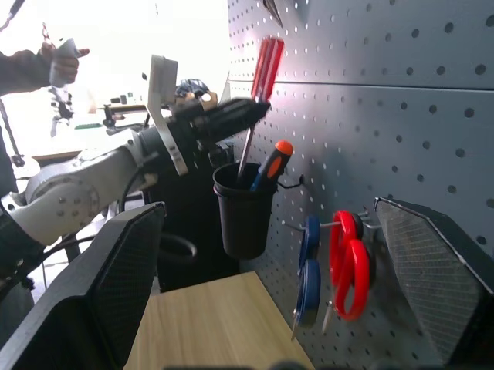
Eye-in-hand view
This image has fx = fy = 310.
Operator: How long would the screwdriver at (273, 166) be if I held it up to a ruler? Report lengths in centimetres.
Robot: 6.6
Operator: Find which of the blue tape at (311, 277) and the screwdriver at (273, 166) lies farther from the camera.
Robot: screwdriver
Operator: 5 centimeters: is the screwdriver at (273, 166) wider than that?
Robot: No.
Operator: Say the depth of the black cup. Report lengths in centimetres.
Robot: 39.5
